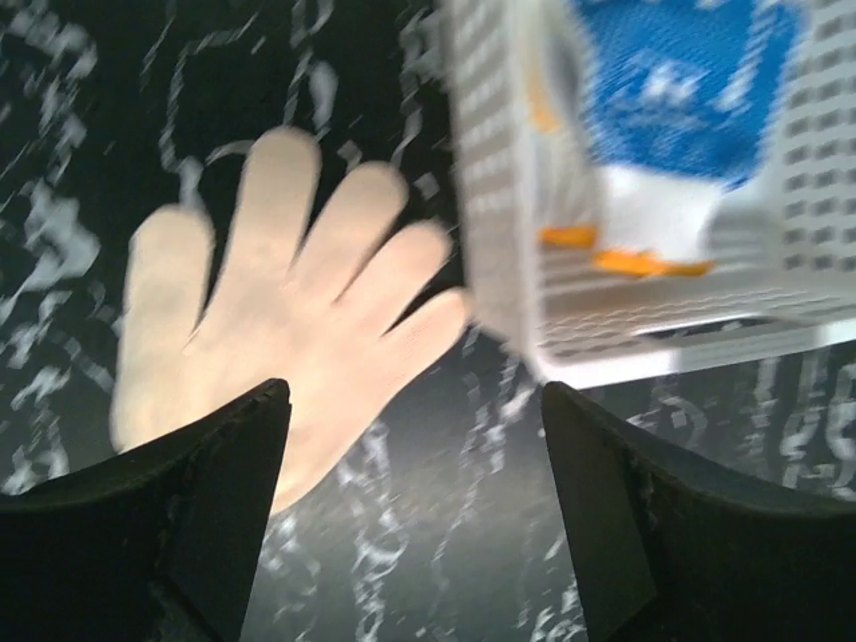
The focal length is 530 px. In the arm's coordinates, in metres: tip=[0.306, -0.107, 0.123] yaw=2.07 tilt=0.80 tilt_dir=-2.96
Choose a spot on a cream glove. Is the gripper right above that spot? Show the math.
Cream glove: at (298, 314)
Spot straight below the gripper: (348, 337)
Gap right in the picture ≈ -0.023 m
Gap up in the picture ≈ 0.012 m
Picture right, in the arm's axes = (cos(yaw), sin(yaw)) = (cos(2.07), sin(2.07)) = (-0.479, 0.878)
Picture up, in the arm's axes = (-sin(yaw), cos(yaw)) = (-0.878, -0.479)
Move = gap right × picture right + gap up × picture up = -0.023 × (-0.479, 0.878) + 0.012 × (-0.878, -0.479) = (0.000, -0.026) m
New position = tip + move = (0.306, -0.107) + (0.000, -0.026) = (0.306, -0.133) m
Distance to move = √(0.000² + (-0.026)²) = 0.026 m
Lined up (within 0.02 m)? 0.026 ≥ 0.02, so no
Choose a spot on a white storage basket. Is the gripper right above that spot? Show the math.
White storage basket: at (590, 328)
Spot straight below the gripper: (348, 337)
Gap right in the picture ≈ 0.109 m
Gap up in the picture ≈ 0.006 m
Picture right, in the arm's axes = (cos(yaw), sin(yaw)) = (cos(2.07), sin(2.07)) = (-0.479, 0.878)
Picture up, in the arm's axes = (-sin(yaw), cos(yaw)) = (-0.878, -0.479)
Move = gap right × picture right + gap up × picture up = 0.109 × (-0.479, 0.878) + 0.006 × (-0.878, -0.479) = (-0.057, 0.093) m
New position = tip + move = (0.306, -0.107) + (-0.057, 0.093) = (0.249, -0.014) m
Distance to move = √((-0.057)² + 0.093²) = 0.109 m
Lined up (within 0.02 m)? 0.109 ≥ 0.02, so no
